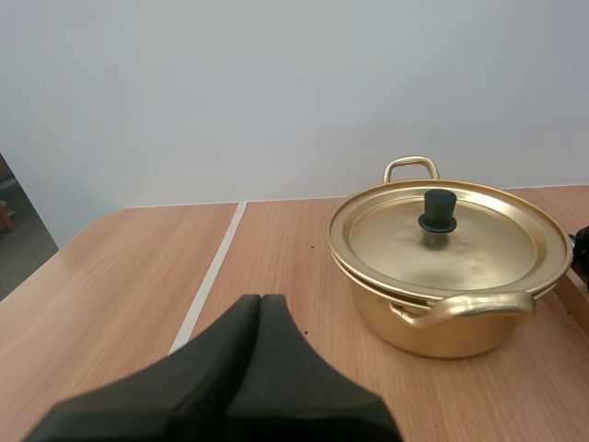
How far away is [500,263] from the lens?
0.766 feet

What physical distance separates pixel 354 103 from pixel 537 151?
0.768 ft

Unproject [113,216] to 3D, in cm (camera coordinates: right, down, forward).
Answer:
(-27.1, -0.5, 51.6)

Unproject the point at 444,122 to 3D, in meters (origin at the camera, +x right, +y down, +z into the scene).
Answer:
(0.172, -0.118, 0.430)

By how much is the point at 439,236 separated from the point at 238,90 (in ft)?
0.97

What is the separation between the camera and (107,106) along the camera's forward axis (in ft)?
1.49

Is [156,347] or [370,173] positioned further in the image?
[370,173]

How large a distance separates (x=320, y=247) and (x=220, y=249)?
116mm

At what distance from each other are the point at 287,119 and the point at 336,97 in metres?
0.07

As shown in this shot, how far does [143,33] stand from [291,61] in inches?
6.77

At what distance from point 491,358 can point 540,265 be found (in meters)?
0.08

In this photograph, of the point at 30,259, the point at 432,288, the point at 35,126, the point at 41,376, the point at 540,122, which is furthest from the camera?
the point at 30,259

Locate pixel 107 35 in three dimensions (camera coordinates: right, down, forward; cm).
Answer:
(-22.3, -21.3, 40.8)

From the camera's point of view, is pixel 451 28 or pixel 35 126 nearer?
pixel 451 28

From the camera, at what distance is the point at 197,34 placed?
40.1 cm

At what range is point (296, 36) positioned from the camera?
394 mm

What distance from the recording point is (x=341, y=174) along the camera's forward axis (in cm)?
47.7

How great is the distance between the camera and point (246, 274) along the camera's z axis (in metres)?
0.37

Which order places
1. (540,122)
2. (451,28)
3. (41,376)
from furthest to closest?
(540,122) > (451,28) > (41,376)

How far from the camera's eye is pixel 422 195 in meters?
0.33

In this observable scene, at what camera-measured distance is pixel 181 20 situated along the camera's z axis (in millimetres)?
394

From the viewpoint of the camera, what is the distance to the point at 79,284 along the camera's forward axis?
0.38 metres

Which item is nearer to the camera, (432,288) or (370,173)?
(432,288)
